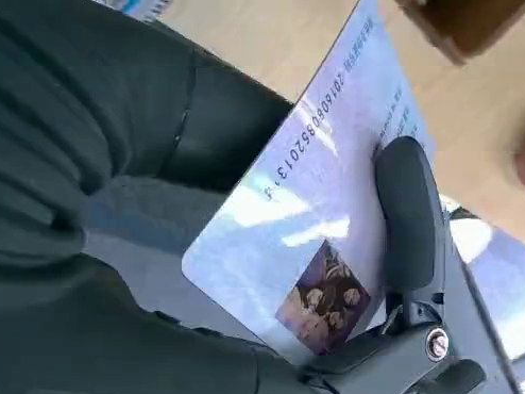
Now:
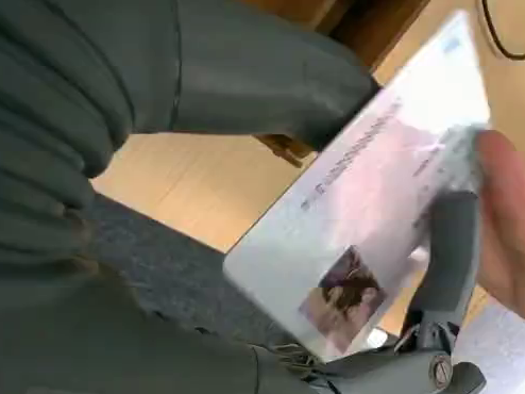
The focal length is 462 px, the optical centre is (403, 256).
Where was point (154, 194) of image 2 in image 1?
[265, 57]
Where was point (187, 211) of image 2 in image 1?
[298, 79]
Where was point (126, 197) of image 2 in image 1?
[235, 59]
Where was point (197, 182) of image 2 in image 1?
[311, 46]
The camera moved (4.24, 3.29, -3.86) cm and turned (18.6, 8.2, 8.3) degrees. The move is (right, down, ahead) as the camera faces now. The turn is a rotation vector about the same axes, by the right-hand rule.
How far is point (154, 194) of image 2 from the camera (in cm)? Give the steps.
In image 1: (265, 57)
Lens distortion: small
Corrected for the turn = (265, 57) rotated by (-18.6, -8.2, -8.3) degrees = (186, 237)
Parallax in y = 237 - 194 = 43 px
Pixels from centre = 237 - 256 = -19 px
Depth = (focal length * move down - pixels from centre * move ahead) / parallax = (462 * 3.29 - (-19) * (-3.86)) / 43 = (1519.98 - 73.34) / 43 = 1446.64 / 43 = 33.6 cm
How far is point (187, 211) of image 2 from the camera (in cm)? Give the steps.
In image 1: (298, 79)
Lens distortion: small
Corrected for the turn = (298, 79) rotated by (-18.6, -8.2, -8.3) degrees = (221, 254)
Parallax in y = 254 - 211 = 43 px
Pixels from centre = 254 - 256 = -2 px
Depth = (focal length * move down - pixels from centre * move ahead) / parallax = (462 * 3.29 - (-2) * (-3.86)) / 43 = (1519.98 - 7.72) / 43 = 1512.26 / 43 = 35.2 cm
